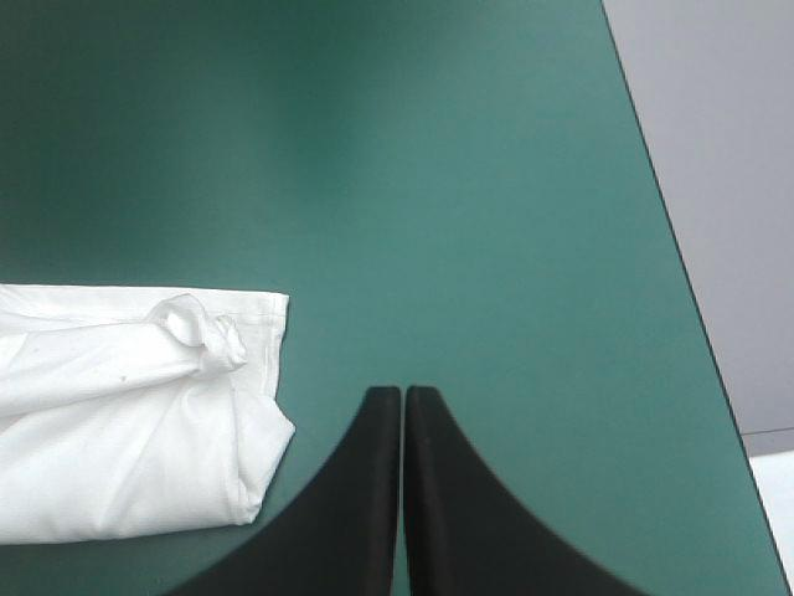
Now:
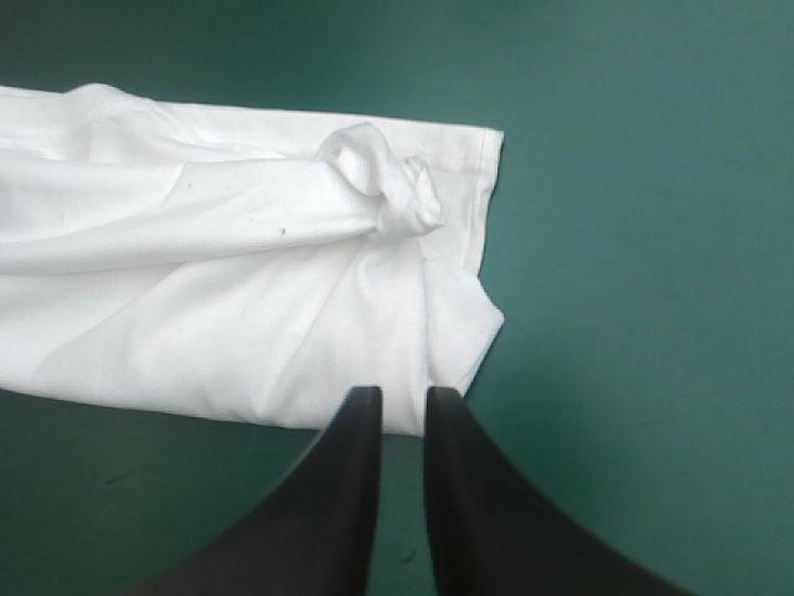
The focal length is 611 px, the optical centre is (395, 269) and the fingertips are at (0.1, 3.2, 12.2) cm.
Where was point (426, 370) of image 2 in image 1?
[236, 471]
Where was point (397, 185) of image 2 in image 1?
[213, 337]
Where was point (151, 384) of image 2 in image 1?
out of view
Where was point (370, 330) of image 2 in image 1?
[193, 445]
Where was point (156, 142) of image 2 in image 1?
[3, 316]
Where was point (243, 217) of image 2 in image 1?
[89, 371]
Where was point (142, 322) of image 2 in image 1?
out of view
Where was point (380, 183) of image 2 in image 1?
[201, 336]
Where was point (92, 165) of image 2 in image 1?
out of view
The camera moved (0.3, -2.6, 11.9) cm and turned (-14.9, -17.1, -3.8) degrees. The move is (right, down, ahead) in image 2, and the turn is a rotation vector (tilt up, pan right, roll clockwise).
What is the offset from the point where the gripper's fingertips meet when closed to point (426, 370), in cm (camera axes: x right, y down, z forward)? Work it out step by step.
Same point in image 1: (236, 471)
Lens distortion: small
Corrected for the turn = (236, 471) rotated by (14.9, 17.1, 3.8) degrees = (419, 296)
Parallax in y = 296 - 370 = -74 px
Pixels from centre = 296 - 269 = 27 px
Depth = (focal length * move down - pixels from centre * move ahead) / parallax = (611 * (-2.6) - 27 * 11.9) / (-74) = (-1588.6 - 321.3) / (-74) = -1909.9 / (-74) = 25.8 cm
Right of the camera = (x - centre x) * depth / focal length = (426 - 395) * 25.8 / 611 = 1.3 cm
Down from the camera = (y - centre y) * depth / focal length = (370 - 269) * 25.8 / 611 = 4.3 cm
Offset = (right, down, depth) - fingertips = (1.3, 4.3, 25.8) - (0.1, 3.2, 12.2) = (1.2, 1.1, 13.6) cm
Would closing now pinch that exact spot? no
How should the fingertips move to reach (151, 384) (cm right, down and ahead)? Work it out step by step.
Same point in image 1: out of view, so can't triangulate
Depth by eye: about 27.7 cm
Right of the camera: about -10.9 cm
Down from the camera: about 5.2 cm
Offset = (right, down, depth) - fingertips = (-10.9, 5.2, 27.7) - (0.1, 3.2, 12.2) = (-11.0, 2.0, 15.5) cm
Would closing now pinch that exact spot? no
